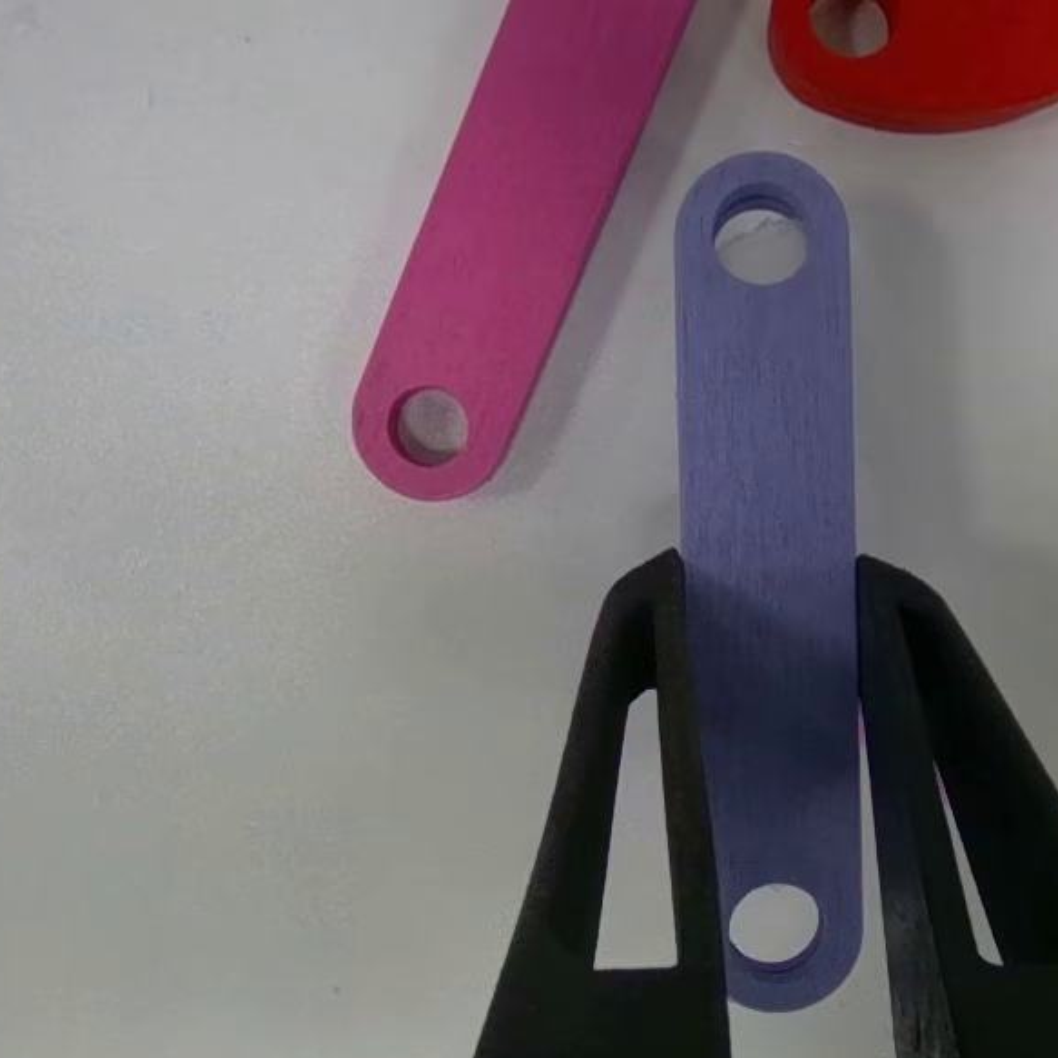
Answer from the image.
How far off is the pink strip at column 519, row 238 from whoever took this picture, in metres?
The camera is 0.129 meters from the pink strip at column 519, row 238.
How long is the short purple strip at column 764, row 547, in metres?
It's about 0.086 meters long.
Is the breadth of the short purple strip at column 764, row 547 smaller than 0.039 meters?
yep
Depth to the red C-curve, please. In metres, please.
Somewhere near 0.129 meters.
